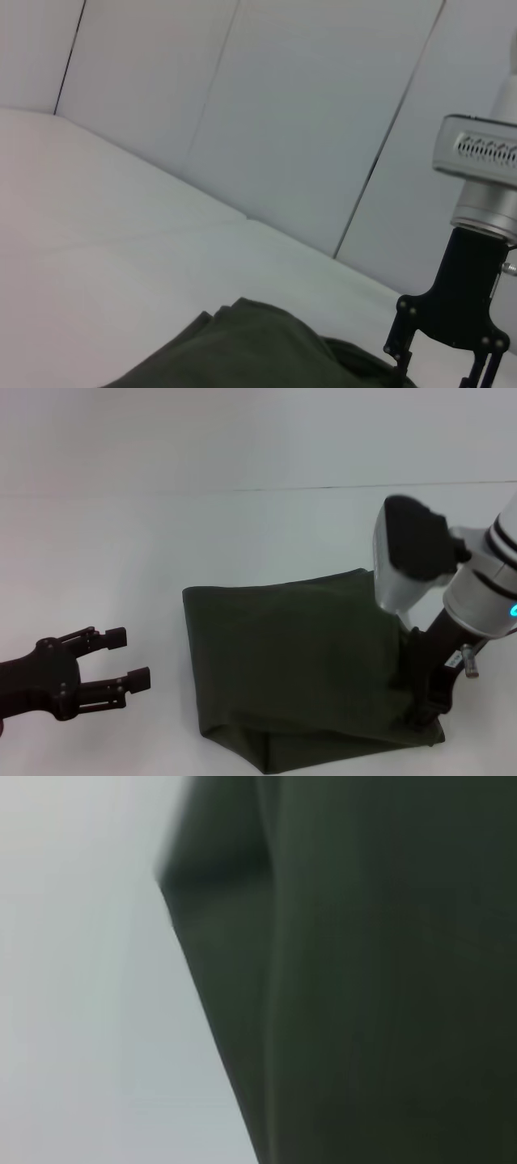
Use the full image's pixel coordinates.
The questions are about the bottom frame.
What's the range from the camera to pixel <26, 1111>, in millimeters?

264 mm

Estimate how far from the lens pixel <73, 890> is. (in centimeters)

27.3 cm

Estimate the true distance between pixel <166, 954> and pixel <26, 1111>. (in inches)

2.5 in

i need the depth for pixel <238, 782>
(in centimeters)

26.9 cm

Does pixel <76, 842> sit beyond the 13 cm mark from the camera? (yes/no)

yes

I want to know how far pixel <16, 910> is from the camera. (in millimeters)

274 mm

